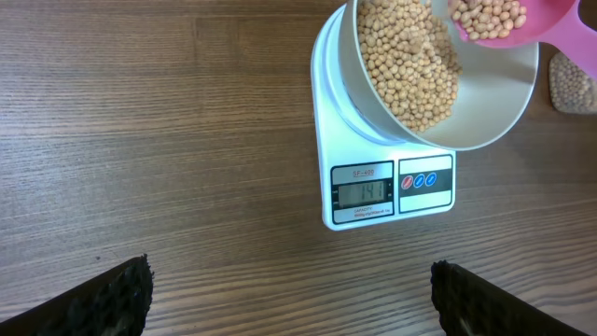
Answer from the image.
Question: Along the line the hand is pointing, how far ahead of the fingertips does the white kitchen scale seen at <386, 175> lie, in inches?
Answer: Around 7.5 inches

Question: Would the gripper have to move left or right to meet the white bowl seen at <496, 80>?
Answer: Right

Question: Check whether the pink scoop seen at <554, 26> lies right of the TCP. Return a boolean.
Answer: True

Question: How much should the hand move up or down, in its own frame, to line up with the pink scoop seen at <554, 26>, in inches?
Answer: Up 2.7 inches

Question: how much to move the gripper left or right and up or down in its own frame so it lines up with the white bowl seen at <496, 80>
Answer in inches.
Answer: Right 6.8 inches, up 1.0 inches

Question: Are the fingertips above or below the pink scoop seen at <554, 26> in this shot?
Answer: Below

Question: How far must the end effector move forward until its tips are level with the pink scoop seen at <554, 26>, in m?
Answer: Around 0.132 meters

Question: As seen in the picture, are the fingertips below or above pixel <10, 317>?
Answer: Above

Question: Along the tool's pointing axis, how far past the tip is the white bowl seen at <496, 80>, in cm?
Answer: Around 20.1 centimeters

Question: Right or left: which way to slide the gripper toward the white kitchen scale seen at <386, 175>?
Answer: Right

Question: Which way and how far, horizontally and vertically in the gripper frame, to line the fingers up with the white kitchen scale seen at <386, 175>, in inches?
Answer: Right 3.3 inches, down 2.5 inches

